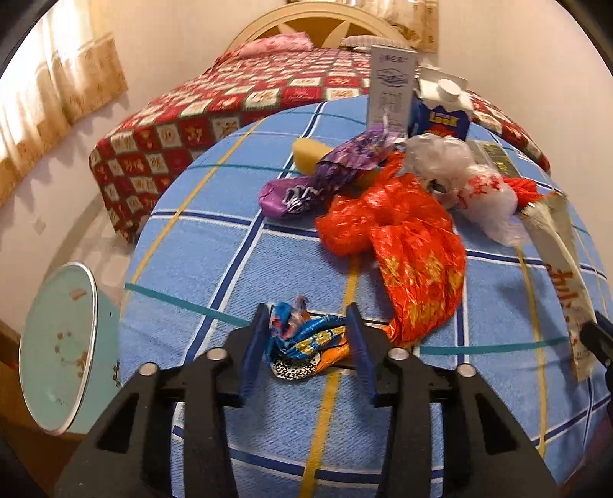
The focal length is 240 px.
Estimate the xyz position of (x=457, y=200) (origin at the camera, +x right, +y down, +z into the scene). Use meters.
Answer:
(0.126, -0.043, 0.166)

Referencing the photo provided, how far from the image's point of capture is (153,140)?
0.55 metres

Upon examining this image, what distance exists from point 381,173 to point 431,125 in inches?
6.17

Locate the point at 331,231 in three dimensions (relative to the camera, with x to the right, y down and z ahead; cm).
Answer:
(1.6, -1.3, 14.7)

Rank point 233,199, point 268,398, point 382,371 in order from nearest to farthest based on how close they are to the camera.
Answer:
point 382,371
point 268,398
point 233,199

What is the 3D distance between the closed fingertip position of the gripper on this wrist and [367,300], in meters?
0.04

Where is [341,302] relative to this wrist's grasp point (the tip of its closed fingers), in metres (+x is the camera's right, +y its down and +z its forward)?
(0.022, -0.004, 0.011)

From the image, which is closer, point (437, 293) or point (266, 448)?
point (266, 448)

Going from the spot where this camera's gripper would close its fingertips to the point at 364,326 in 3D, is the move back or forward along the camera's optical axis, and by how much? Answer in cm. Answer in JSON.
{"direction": "back", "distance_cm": 3.5}

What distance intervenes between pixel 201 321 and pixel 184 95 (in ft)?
2.93

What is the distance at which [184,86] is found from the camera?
0.86 meters

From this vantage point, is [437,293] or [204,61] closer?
[437,293]

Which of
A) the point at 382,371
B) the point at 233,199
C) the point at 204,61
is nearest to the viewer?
the point at 382,371

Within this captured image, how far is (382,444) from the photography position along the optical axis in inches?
3.33

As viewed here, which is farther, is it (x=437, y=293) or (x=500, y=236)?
(x=500, y=236)

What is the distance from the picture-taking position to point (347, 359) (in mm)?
118

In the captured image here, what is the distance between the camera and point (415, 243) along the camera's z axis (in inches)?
4.83

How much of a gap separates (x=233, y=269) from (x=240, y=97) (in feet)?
1.74

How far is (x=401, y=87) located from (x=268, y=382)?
31.2cm

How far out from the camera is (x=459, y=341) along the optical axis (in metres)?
0.12

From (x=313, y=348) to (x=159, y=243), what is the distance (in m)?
0.15

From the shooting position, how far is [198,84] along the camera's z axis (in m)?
0.80

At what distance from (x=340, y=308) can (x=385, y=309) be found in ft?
0.09

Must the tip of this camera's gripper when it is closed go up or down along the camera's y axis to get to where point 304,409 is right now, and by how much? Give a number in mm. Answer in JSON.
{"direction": "down", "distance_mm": 44}

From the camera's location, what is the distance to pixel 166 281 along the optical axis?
0.15 metres

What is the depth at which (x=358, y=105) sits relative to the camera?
32.9 centimetres

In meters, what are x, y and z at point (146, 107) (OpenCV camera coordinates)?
(-0.678, -0.610, 0.685)
